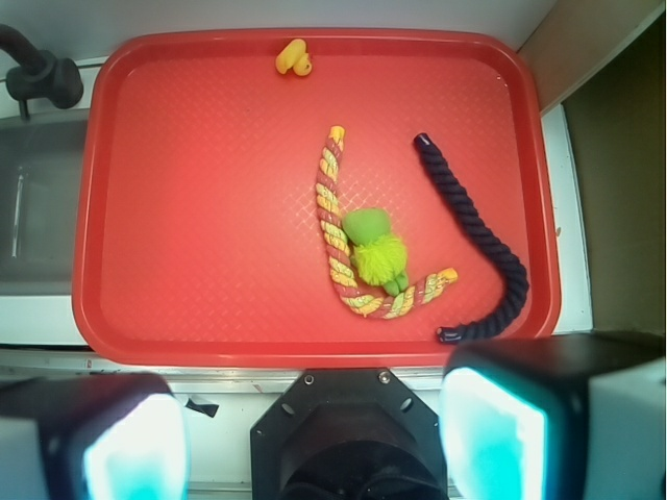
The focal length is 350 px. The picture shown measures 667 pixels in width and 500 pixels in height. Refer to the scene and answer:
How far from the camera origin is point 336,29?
309 millimetres

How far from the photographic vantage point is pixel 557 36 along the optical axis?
0.866 feet

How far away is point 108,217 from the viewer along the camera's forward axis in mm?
301

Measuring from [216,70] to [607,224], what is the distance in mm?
379

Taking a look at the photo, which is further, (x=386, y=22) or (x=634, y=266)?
(x=386, y=22)

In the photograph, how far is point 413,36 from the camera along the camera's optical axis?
0.306 meters

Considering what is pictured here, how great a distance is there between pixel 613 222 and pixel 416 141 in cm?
18.2

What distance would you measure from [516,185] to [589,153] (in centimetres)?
7.4

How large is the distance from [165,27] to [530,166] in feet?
1.184

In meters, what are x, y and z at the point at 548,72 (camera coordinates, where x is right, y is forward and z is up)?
(0.204, 0.282, 0.161)

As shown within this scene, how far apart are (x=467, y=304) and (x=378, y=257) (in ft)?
0.305

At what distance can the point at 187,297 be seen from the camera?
0.293 metres

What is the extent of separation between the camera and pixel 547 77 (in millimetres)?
284

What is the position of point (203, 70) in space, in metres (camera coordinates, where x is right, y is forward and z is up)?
(-0.107, 0.315, 0.174)

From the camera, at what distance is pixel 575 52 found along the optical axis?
9.71 inches

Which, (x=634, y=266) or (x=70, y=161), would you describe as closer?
(x=634, y=266)

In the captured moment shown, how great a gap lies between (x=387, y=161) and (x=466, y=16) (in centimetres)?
15.0

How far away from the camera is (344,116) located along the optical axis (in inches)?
12.16

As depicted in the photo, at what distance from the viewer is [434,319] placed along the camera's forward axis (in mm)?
290

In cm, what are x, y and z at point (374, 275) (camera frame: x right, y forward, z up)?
(4.6, 27.2, -1.6)

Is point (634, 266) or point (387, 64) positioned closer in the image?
point (634, 266)
